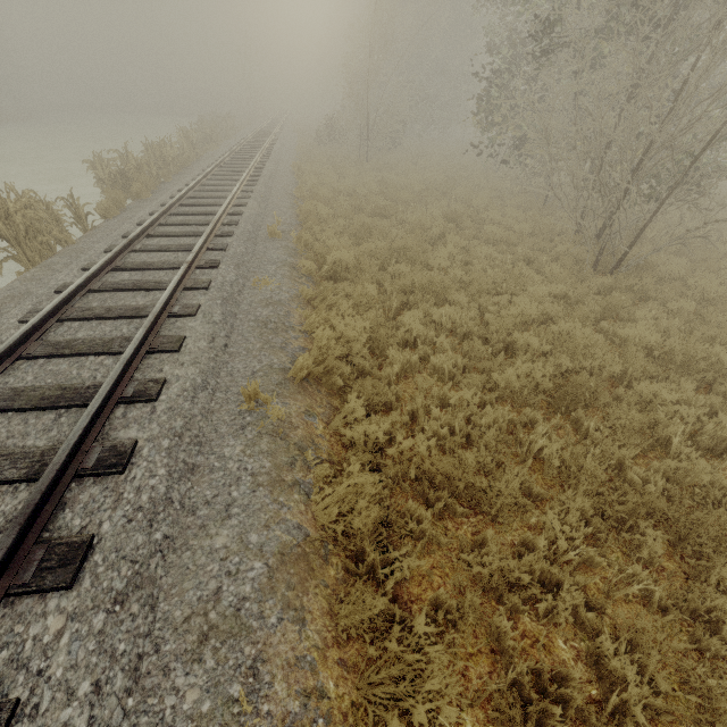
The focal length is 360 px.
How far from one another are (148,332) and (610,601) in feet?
19.7

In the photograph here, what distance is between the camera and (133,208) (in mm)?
11477

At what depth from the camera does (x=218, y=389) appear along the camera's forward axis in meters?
4.64

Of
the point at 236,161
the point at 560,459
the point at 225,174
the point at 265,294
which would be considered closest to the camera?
the point at 560,459

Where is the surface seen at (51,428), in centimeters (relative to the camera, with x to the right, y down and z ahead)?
(-327, 68, 381)

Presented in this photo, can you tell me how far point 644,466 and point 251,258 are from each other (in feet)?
26.2

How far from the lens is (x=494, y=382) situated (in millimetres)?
5703

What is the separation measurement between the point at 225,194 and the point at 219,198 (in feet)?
1.20

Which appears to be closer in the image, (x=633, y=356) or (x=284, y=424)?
(x=284, y=424)

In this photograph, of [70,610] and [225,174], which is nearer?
[70,610]

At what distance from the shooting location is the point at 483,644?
300 centimetres

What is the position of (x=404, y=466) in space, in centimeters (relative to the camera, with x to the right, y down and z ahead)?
(48, 119, 420)

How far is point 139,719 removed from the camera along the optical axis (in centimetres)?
220

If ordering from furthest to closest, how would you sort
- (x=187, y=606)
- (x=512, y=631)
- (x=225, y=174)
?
(x=225, y=174), (x=512, y=631), (x=187, y=606)

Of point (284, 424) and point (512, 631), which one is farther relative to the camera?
point (284, 424)

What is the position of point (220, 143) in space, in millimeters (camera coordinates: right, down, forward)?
(-9995, -15410, 25484)

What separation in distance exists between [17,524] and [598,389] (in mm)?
6280

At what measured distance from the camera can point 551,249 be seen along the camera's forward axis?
10.2 m
